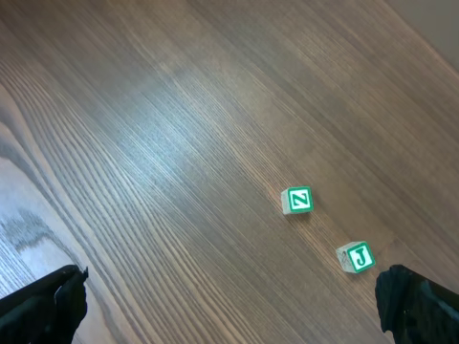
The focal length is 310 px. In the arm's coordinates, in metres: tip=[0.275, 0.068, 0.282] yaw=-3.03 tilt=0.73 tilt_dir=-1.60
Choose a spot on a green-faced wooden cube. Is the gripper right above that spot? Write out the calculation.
Green-faced wooden cube: pixel (355, 254)
Going straight down, the gripper lands at: (206, 263)
Gap right in the picture ≈ 0.177 m
Gap up in the picture ≈ 0.012 m
Picture right, in the arm's axes = (cos(yaw), sin(yaw)) = (cos(-3.03), sin(-3.03)) = (-0.994, -0.111)
Picture up, in the arm's axes = (-sin(yaw), cos(yaw)) = (0.111, -0.994)
Move = gap right × picture right + gap up × picture up = 0.177 × (-0.994, -0.111) + 0.012 × (0.111, -0.994) = (-0.175, -0.032) m
Target = tip + move = (0.275, 0.068) + (-0.175, -0.032) = (0.100, 0.036) m
Length of the move = √((-0.175)² + (-0.032)²) = 0.178 m
Lined up (within 0.02 m)? 0.178 ≥ 0.02, so no
